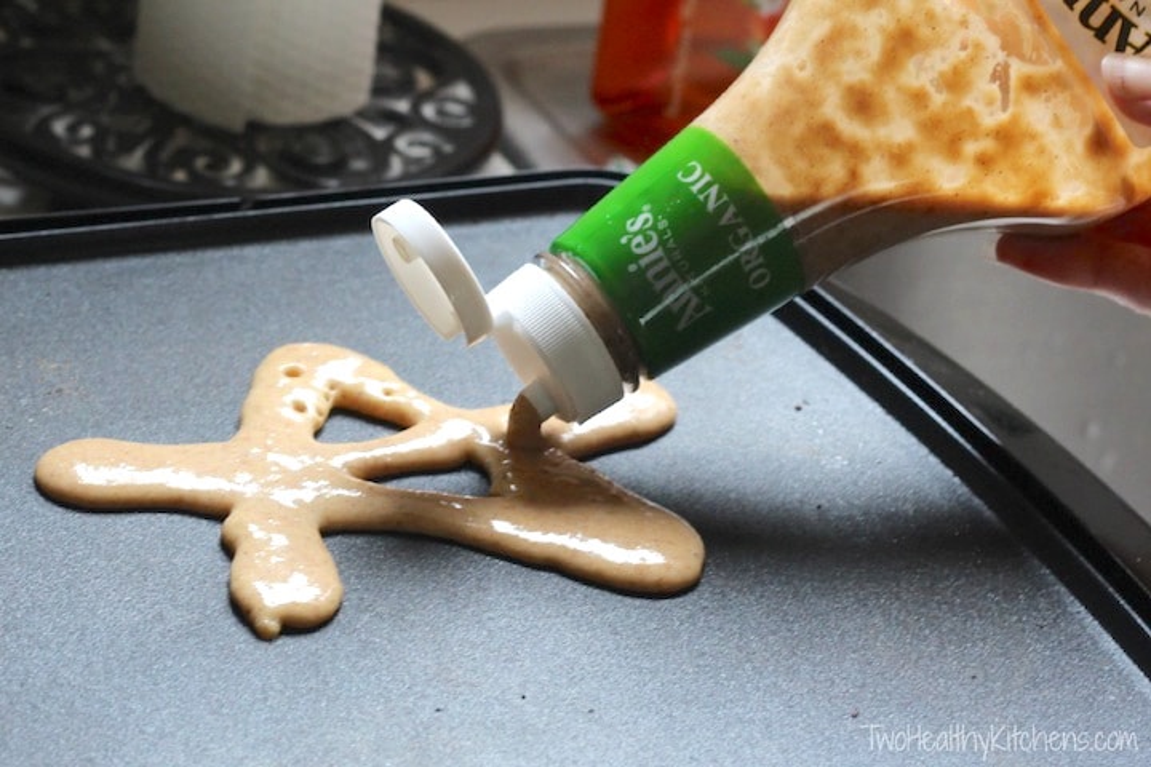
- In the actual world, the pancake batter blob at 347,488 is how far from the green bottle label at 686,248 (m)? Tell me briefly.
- It's about 0.091 m.
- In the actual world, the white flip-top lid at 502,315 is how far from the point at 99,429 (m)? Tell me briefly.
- Just about 0.096 m.
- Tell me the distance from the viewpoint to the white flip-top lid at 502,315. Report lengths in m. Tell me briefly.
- Roughly 0.463 m from the viewpoint.
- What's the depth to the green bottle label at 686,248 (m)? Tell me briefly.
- That's 0.455 m.
